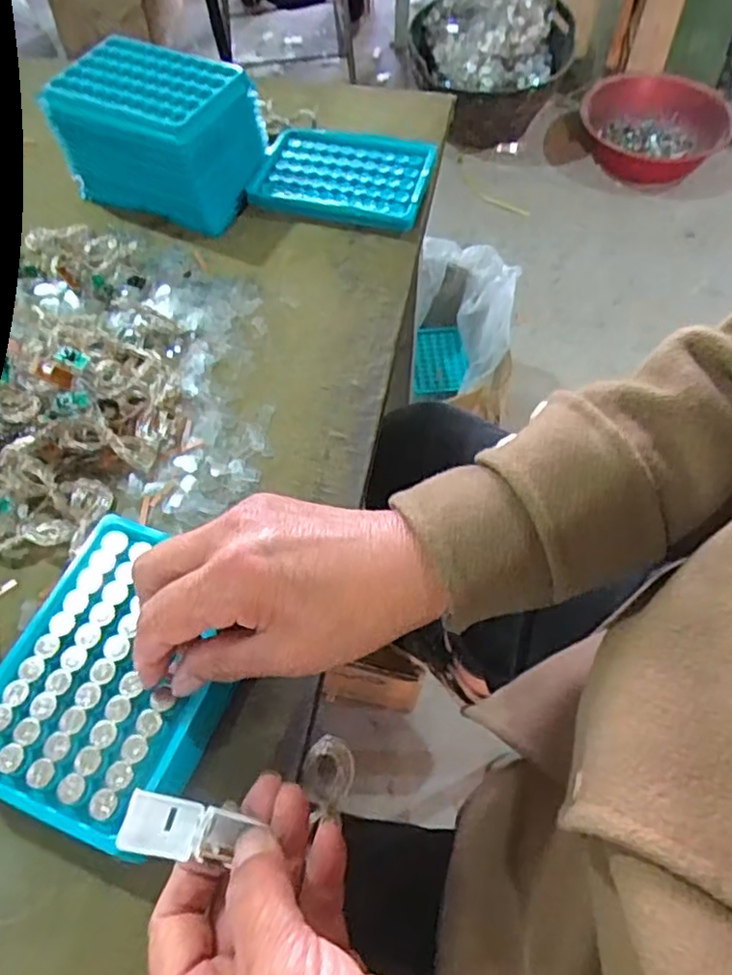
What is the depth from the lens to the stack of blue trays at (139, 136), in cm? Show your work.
Opposite edges: (39, 97), (263, 161)
True size parallel to the image plane ≈ 17.5 cm
Size in pixels = √((263 - 39)² + (161 - 97)²) = 233 px
Focal length ≈ 670 px
Depth = focal length · true size / size in pixels = 670 · 17.5 / 233 = 50.3 cm
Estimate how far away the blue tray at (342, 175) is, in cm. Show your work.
Opposite edges: (262, 163), (427, 191)
True size parallel to the image plane ≈ 13.3 cm
Size in pixels = √((427 - 262)² + (191 - 163)²) = 167 px
Depth = focal length · true size / size in pixels = 670 · 13.3 / 167 = 53.4 cm
